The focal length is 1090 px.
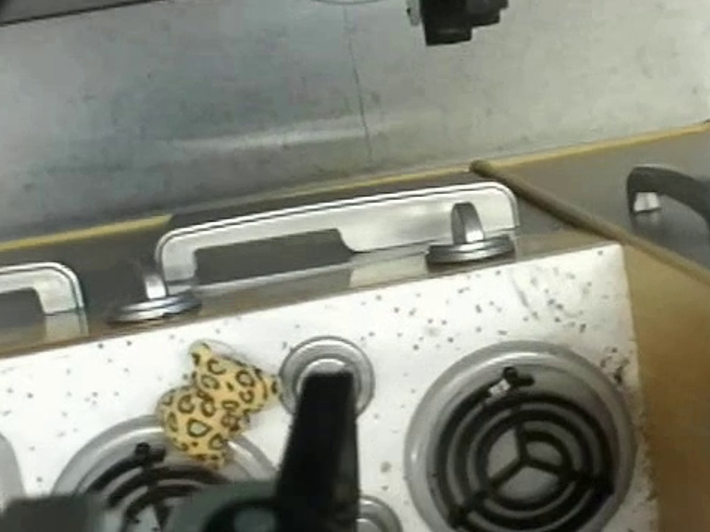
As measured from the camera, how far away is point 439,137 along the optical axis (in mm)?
1097

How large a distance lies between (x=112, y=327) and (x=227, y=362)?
77mm

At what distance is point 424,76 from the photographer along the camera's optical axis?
3.567ft

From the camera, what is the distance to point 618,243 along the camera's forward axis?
56.8cm

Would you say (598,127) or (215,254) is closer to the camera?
(215,254)

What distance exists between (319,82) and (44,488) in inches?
22.81

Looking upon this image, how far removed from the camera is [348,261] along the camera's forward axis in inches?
26.28

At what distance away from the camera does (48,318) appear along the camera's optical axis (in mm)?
705

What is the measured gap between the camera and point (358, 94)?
109.2cm

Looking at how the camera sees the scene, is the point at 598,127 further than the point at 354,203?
Yes

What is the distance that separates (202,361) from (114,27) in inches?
23.16

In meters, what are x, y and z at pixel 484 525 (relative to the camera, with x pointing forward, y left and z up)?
(0.569, -0.068, -0.137)

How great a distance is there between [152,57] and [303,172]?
181 millimetres

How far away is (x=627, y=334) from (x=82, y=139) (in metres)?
0.698

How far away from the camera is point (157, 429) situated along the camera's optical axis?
1.992 feet

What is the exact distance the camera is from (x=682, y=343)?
493 mm

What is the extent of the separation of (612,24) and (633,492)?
637 millimetres

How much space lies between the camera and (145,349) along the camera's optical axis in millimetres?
602

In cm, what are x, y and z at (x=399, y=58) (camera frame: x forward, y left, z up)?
(108.5, -4.5, 20.5)

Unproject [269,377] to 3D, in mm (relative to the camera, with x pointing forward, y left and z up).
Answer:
(595, 45, -60)
